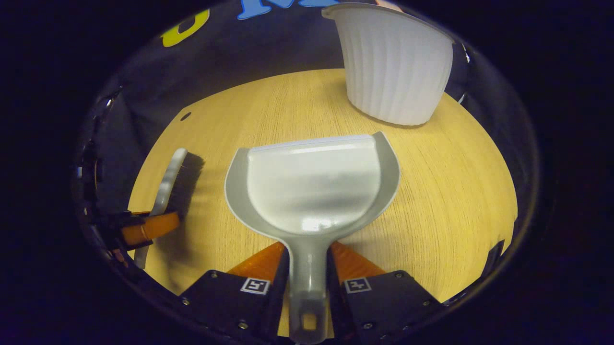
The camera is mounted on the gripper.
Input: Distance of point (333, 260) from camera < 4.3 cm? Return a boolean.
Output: false
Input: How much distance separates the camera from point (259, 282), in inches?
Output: 2.6 in
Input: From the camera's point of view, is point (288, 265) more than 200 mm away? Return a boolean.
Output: false
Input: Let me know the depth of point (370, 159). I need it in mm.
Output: 183 mm
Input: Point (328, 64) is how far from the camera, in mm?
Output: 366 mm
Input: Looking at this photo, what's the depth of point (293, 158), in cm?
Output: 19.8 cm
